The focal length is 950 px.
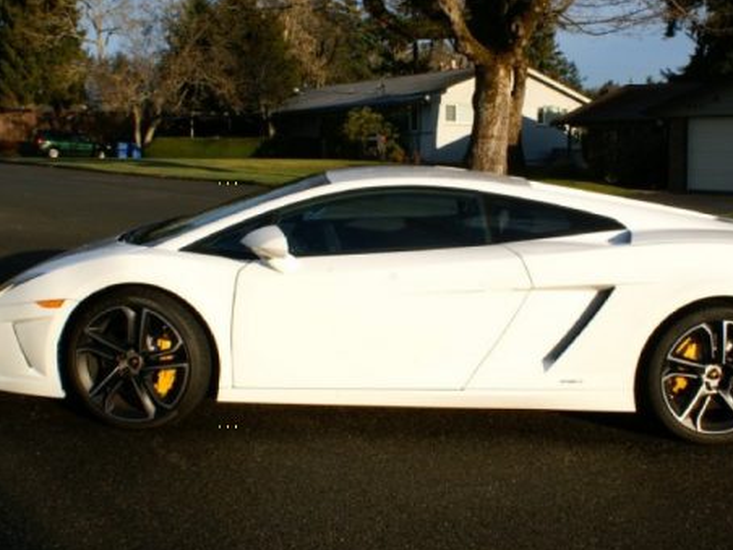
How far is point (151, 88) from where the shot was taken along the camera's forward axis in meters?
48.1

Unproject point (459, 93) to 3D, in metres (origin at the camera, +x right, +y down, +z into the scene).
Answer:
(4.16, -8.11, 42.12)

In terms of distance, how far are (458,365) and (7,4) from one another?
175 feet

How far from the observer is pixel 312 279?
451cm

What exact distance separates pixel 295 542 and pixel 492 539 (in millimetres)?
738

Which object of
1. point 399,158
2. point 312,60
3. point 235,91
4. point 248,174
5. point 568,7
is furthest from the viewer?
point 312,60

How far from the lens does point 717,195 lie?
24.8m

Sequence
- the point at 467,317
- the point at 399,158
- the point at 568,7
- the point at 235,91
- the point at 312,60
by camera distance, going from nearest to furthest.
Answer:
the point at 467,317
the point at 568,7
the point at 399,158
the point at 235,91
the point at 312,60

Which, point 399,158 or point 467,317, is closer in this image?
point 467,317

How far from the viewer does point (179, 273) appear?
458 cm

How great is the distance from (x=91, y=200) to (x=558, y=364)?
51.0 feet

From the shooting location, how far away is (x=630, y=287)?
4479 millimetres

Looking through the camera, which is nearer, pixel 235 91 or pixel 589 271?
pixel 589 271

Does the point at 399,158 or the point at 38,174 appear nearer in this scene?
the point at 38,174

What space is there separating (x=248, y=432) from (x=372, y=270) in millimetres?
1034

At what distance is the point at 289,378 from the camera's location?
4.54 metres

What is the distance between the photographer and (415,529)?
146 inches

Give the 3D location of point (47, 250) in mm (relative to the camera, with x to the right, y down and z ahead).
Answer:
(-3614, -280, 11001)

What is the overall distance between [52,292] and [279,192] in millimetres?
1216

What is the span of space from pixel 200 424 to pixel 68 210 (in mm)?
12282

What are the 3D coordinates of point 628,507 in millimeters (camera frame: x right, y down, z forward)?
(1075, 952, 3888)

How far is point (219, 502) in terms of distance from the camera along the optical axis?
13.0 feet

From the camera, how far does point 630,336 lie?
14.7 ft
